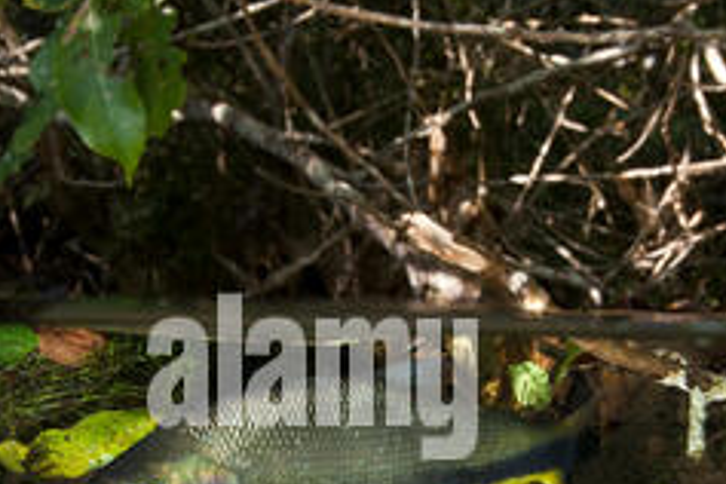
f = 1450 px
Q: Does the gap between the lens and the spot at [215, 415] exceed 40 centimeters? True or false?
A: True.
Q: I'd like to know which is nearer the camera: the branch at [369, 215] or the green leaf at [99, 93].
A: The green leaf.
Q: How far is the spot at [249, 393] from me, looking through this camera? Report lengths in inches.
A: 30.6 inches.
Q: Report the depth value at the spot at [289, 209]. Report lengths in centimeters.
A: 200.3 centimeters.
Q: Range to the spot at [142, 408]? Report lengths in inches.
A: 31.0 inches.
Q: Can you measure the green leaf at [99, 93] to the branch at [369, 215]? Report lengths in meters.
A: 0.653 meters.
